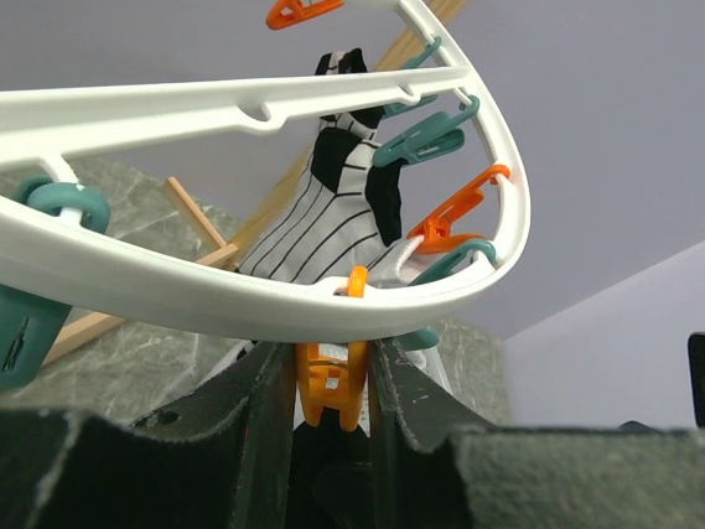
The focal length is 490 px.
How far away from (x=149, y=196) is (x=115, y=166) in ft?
0.187

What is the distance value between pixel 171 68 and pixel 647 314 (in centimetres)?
82.4

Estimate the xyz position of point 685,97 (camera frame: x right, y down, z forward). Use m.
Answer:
(0.410, -0.206, 0.592)

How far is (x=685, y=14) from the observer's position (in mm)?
516

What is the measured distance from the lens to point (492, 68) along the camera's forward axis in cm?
56.2

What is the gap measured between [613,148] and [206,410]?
2.337 ft

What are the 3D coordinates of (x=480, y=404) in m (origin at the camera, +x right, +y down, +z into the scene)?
(0.236, 0.259, 0.889)

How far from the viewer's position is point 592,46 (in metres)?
0.542

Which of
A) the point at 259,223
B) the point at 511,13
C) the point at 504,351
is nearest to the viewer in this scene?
the point at 511,13

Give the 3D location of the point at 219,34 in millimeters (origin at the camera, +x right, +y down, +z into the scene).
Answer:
(-144, -250, 528)

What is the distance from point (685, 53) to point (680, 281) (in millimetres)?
405

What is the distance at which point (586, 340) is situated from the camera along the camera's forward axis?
901 mm

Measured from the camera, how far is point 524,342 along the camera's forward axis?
1014 millimetres

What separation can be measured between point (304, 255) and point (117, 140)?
0.635ft

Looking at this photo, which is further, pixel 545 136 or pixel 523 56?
pixel 545 136

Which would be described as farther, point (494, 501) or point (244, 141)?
point (244, 141)

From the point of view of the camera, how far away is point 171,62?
555 mm

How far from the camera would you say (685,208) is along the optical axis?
73.9cm

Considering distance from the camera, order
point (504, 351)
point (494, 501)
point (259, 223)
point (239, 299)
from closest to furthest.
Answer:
point (494, 501)
point (239, 299)
point (259, 223)
point (504, 351)

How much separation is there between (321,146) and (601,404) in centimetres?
74.6

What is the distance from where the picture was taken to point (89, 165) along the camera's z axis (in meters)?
0.625

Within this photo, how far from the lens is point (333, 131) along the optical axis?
33.0cm

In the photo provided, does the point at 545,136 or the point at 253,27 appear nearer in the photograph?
the point at 253,27
